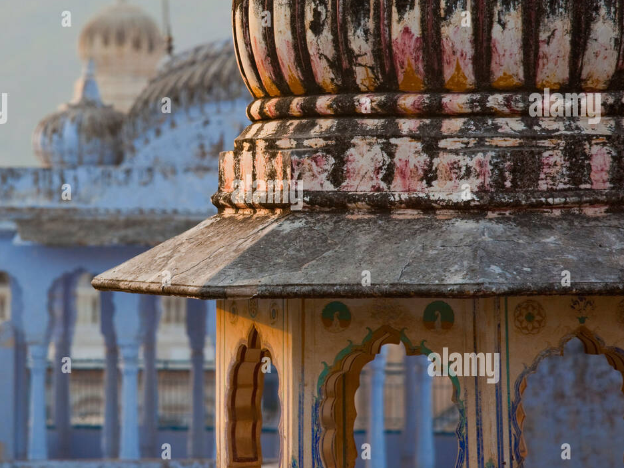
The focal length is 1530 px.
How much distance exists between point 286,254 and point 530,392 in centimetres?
1107

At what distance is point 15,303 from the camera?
16.1 m

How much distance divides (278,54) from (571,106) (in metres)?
1.05

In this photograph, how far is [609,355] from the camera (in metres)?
5.23

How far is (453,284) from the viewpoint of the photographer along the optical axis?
14.9 ft

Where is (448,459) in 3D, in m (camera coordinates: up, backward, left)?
(-2.45, -16.76, -1.48)

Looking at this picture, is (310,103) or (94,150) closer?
(310,103)

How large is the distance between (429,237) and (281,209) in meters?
0.63

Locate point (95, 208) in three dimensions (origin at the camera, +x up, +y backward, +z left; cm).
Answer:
(27, -1600, 227)

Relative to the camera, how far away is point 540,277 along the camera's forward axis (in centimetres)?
458

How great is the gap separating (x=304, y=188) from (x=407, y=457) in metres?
12.4

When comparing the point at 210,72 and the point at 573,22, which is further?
the point at 210,72

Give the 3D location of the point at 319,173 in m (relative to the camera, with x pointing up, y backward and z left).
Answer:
(0.20, -5.13, -0.02)

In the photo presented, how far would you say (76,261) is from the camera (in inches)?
632

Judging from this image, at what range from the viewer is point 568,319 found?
504 cm

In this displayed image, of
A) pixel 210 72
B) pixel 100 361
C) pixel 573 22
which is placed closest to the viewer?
pixel 573 22

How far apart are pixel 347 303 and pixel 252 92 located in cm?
101

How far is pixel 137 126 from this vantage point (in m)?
16.8

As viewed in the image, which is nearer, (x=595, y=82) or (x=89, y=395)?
(x=595, y=82)

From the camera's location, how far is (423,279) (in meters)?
4.60

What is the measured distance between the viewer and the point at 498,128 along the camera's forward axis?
4994mm

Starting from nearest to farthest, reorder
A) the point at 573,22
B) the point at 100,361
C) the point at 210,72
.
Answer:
the point at 573,22
the point at 210,72
the point at 100,361

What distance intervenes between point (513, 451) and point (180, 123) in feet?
38.2
